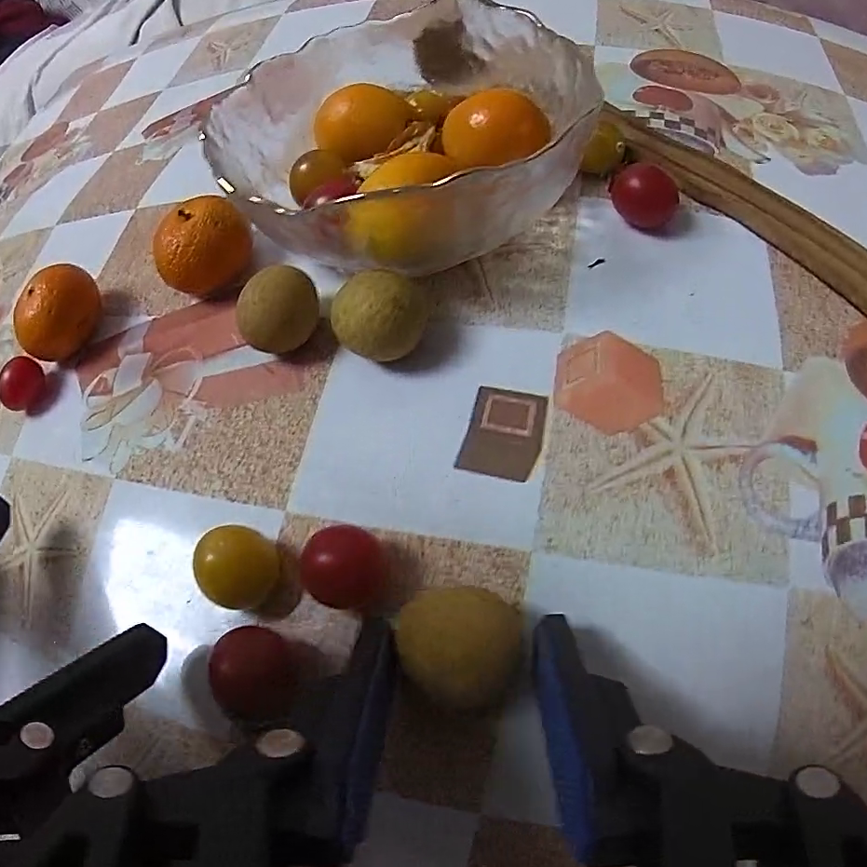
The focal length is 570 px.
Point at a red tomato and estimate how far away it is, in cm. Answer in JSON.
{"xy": [343, 562], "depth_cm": 12.5}
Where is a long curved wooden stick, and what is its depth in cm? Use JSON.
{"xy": [855, 273], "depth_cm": 14.4}
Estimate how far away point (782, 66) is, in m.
0.198
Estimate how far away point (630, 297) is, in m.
0.160
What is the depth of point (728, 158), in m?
0.179
